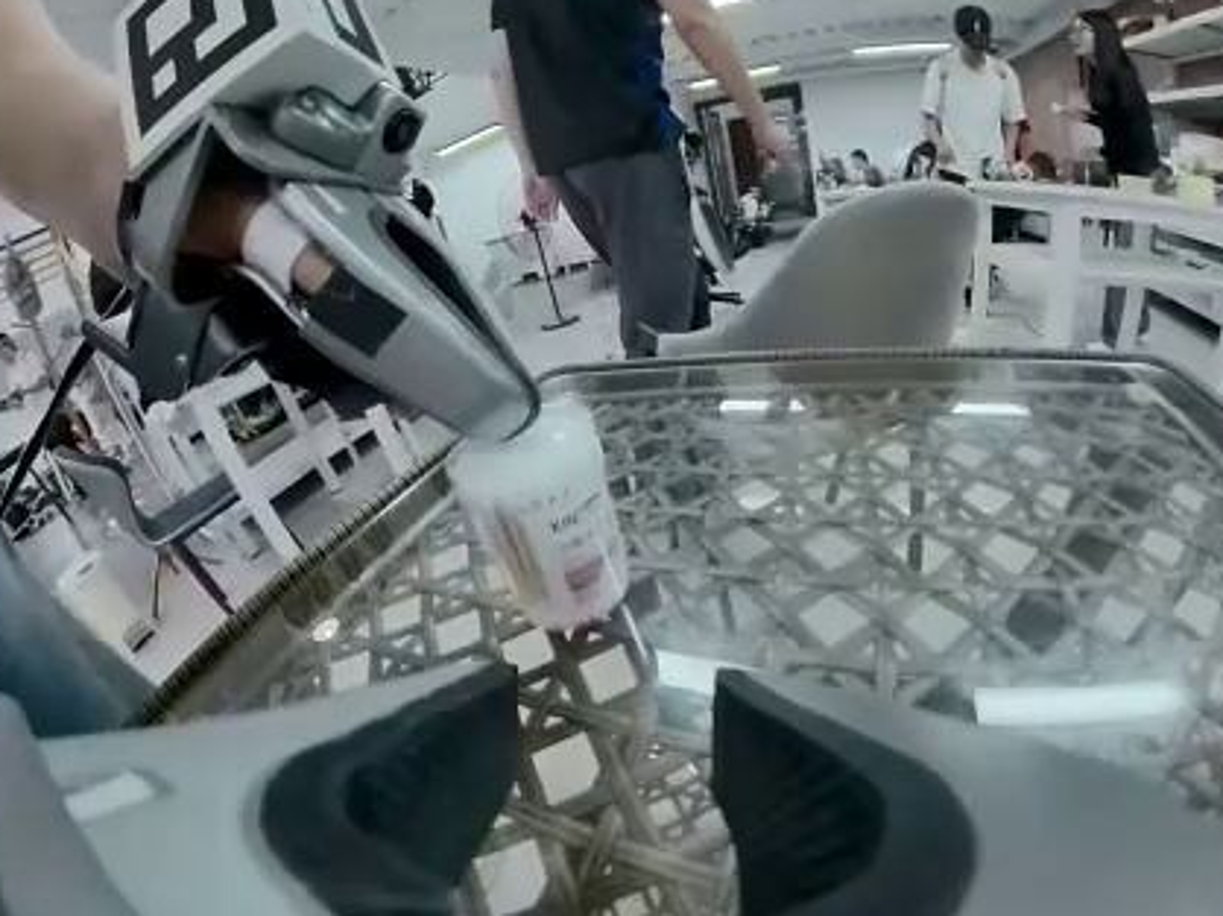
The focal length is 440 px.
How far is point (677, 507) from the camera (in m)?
0.248
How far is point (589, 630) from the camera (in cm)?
18.5
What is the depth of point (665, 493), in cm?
26.3
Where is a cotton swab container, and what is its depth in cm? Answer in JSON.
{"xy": [548, 534], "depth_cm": 15.0}
